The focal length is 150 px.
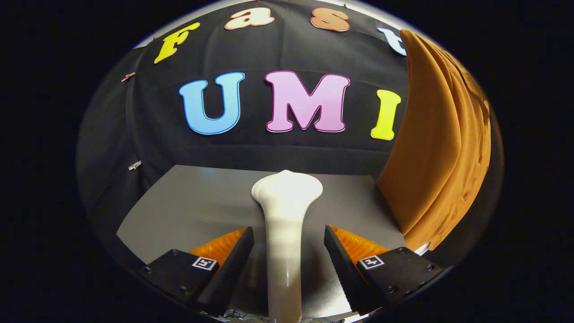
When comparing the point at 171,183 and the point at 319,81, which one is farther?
the point at 319,81

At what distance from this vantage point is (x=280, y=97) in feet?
1.825

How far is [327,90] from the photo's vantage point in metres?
0.539

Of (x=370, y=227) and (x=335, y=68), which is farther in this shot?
(x=335, y=68)

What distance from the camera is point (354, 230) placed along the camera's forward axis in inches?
7.67

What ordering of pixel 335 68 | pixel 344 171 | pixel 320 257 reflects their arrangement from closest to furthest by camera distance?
pixel 320 257
pixel 335 68
pixel 344 171

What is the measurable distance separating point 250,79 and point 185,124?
414 millimetres

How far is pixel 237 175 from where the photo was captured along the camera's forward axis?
314 millimetres

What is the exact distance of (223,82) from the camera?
49.1 centimetres

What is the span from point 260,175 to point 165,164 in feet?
2.701

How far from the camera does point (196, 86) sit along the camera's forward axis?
1.556 ft

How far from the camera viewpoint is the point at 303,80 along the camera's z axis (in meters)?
0.514

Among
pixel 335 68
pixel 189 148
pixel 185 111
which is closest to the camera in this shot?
pixel 335 68

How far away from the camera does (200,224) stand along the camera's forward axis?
197 millimetres

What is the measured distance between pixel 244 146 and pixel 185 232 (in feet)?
1.852

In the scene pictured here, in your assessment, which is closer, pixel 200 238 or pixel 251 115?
pixel 200 238

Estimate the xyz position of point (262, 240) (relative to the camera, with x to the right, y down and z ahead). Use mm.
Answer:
(-39, 119, 183)

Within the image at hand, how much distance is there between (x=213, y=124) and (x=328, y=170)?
0.653 meters

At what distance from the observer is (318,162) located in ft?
2.486

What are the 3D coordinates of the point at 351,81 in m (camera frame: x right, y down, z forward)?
(0.277, -0.443, 0.508)

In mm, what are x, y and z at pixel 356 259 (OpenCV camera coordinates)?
(47, 75, 77)

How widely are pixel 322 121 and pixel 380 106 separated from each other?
335 mm

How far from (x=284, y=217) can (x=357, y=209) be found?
13.8cm
